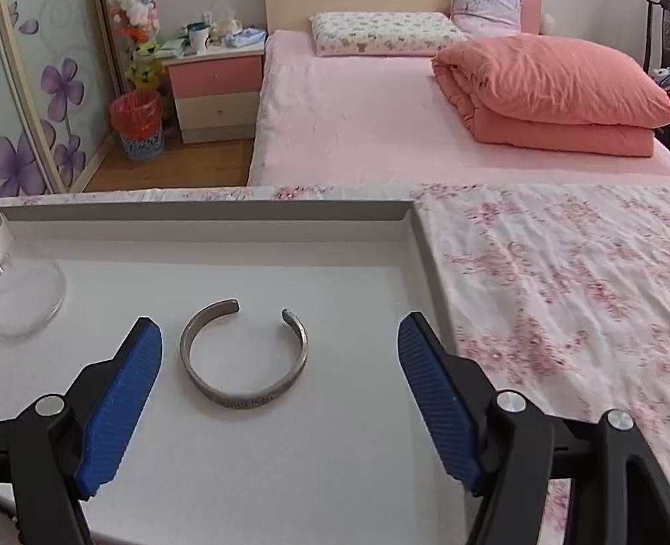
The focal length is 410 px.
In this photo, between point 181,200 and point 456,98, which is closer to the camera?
point 181,200

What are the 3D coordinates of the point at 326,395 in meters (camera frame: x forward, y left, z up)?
(0.199, 0.003, -0.062)

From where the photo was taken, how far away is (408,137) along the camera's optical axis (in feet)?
3.339

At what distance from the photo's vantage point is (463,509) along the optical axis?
149mm

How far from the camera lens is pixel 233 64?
1595mm

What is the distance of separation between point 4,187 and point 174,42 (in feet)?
3.480

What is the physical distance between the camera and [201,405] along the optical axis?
19.1cm

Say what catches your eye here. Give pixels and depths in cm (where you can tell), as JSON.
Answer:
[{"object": "silver open cuff bracelet", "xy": [244, 361]}, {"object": "thin clear bangle", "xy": [21, 300]}, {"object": "floral cloth", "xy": [614, 316], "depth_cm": 23.1}, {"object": "white shallow tray", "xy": [209, 213], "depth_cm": 26.1}]

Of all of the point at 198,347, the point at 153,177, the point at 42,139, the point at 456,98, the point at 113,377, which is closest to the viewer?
the point at 113,377

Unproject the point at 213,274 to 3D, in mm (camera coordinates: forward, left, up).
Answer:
(253, 77, -2)

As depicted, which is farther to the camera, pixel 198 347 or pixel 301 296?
pixel 301 296

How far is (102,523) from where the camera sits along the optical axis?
139 mm

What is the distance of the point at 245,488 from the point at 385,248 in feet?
0.554

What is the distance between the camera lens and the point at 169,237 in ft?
0.873

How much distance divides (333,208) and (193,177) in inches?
61.73

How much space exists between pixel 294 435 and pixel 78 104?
1.923 metres

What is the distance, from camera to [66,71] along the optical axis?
1349 millimetres

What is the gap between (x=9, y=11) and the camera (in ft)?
2.894
